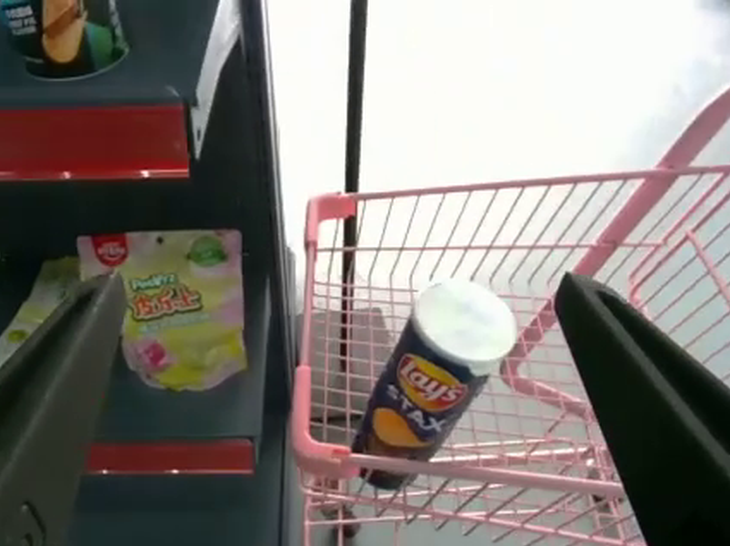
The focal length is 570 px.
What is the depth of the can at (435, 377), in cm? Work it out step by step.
Actual size ≈ 6.2 cm
Edge pixels: (391, 356), (474, 396)
Size in pixels = √((474 - 391)² + (396 - 356)²) = 92 px
Depth = focal length · actual size / size in pixels = 570 · 6.2 / 92 = 38.4 cm
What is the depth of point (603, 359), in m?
0.101
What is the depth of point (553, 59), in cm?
239.7
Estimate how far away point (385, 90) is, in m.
2.233
